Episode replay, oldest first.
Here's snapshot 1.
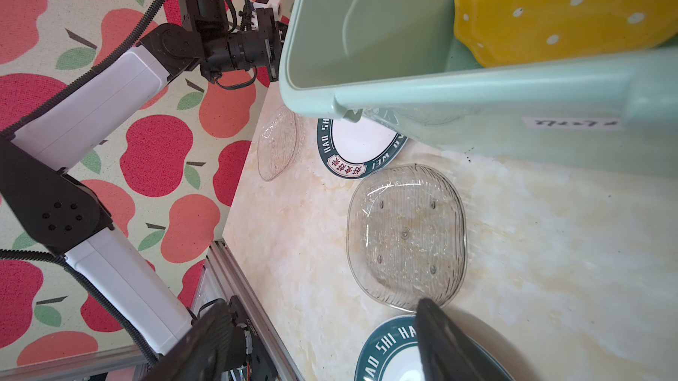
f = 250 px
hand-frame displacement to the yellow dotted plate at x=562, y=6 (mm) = right 209; up 108; forward 188
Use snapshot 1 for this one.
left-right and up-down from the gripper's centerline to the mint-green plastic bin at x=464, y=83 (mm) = right 49; up 74
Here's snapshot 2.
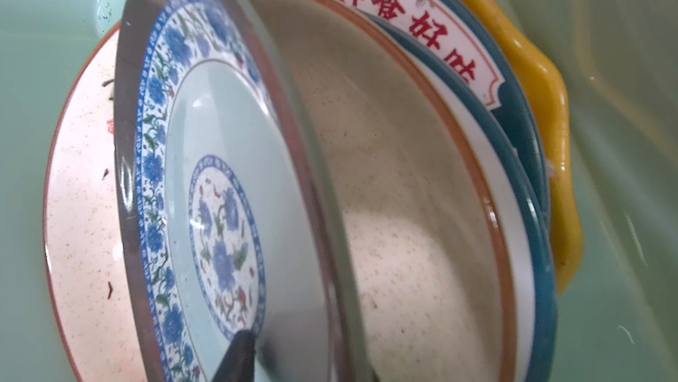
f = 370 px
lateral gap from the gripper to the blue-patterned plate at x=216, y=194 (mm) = left 23
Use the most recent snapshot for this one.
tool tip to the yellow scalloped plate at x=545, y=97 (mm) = 102
